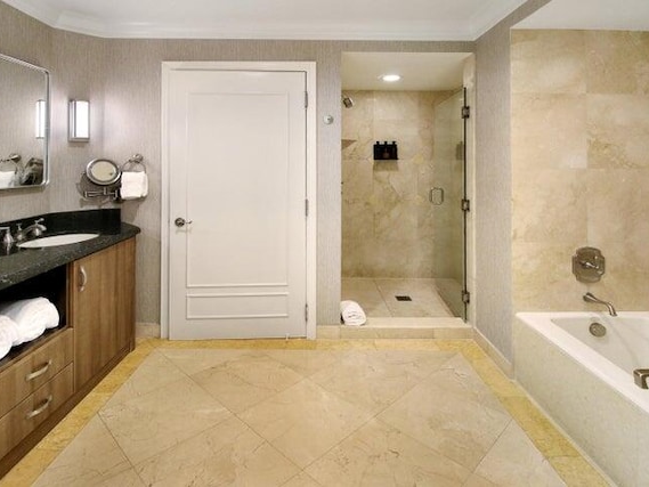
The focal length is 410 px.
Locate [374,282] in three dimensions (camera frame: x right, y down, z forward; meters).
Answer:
(0.59, 0.45, 4.78)

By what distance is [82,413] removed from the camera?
216cm

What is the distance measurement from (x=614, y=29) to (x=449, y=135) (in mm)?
1590

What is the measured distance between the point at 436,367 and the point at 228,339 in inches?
61.6

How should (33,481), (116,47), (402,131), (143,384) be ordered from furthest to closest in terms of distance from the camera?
1. (402,131)
2. (116,47)
3. (143,384)
4. (33,481)

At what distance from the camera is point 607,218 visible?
251 cm

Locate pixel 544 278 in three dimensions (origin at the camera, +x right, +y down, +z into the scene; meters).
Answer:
(1.37, 0.22, 2.53)

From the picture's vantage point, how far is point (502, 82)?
103 inches

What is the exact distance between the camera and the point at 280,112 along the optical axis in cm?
309

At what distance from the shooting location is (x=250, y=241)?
10.4 ft

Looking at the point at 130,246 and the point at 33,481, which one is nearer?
the point at 33,481

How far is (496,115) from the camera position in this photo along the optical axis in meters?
2.71

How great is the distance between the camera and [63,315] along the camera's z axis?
2.18 meters

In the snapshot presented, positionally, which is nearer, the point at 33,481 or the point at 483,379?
the point at 33,481

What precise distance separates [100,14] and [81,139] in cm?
87

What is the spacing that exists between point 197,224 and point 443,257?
2671mm

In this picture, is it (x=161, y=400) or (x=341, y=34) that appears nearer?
(x=161, y=400)

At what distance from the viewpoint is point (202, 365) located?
8.99ft

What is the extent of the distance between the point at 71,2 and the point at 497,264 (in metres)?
3.30

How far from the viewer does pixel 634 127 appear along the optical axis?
249cm

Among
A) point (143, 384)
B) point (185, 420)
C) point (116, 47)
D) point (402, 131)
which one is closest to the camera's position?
point (185, 420)

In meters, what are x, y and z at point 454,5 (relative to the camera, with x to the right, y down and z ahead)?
(0.87, -1.59, 2.73)

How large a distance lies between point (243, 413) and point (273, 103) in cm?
215
